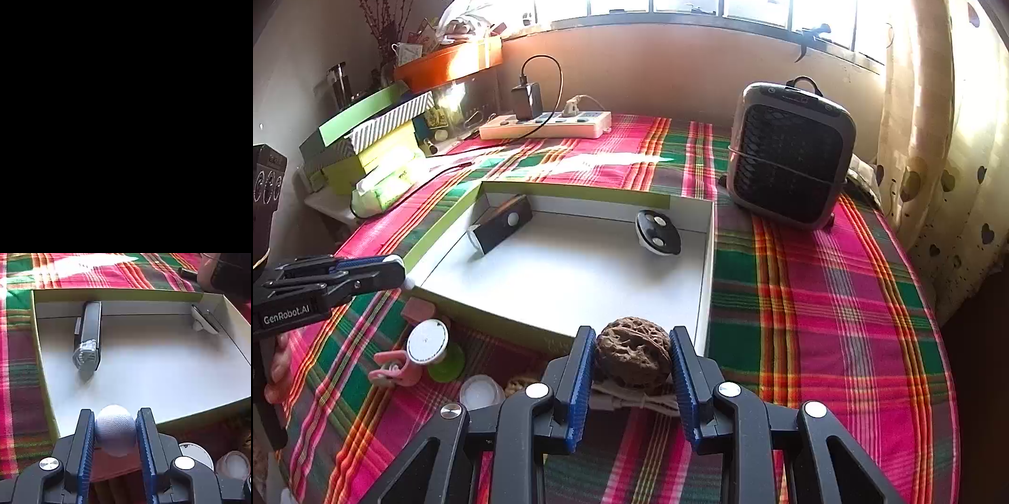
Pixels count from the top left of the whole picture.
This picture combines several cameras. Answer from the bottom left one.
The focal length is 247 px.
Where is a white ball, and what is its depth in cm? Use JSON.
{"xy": [114, 429], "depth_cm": 10.8}
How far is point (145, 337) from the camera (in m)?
0.254
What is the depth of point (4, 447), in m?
0.147
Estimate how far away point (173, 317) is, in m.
0.291
